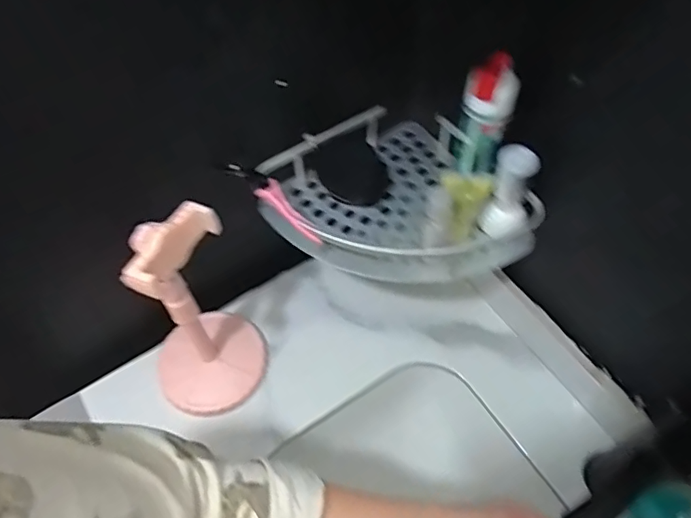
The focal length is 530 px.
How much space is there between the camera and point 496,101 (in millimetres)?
428

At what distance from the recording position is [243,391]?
1.962 feet

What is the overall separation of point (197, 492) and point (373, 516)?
146 mm

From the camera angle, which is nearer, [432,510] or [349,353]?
[432,510]

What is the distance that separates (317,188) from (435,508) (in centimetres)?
33.4

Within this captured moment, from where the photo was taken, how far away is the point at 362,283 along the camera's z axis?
682 millimetres

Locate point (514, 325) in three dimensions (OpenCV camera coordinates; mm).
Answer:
(195, 77, 615)

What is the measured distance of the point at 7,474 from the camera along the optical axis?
236mm

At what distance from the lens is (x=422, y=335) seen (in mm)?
649

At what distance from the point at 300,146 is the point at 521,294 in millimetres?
304

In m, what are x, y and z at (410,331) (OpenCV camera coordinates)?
(0.080, 0.089, 0.652)

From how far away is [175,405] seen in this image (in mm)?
589

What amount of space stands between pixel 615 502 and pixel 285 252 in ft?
1.487

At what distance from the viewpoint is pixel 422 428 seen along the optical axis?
0.748 meters

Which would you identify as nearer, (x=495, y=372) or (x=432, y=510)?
(x=432, y=510)

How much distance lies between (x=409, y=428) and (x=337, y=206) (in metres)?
0.361

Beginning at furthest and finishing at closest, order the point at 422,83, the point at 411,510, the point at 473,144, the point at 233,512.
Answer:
the point at 422,83
the point at 473,144
the point at 411,510
the point at 233,512

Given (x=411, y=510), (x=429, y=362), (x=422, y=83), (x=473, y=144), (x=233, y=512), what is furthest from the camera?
(x=429, y=362)

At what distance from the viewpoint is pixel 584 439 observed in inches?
21.25

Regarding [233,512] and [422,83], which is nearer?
[233,512]

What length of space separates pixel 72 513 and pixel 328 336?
0.409 meters

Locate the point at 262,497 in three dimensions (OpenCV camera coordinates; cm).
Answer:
(-5.6, 16.2, 36.1)

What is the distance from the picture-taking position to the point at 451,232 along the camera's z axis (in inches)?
19.58
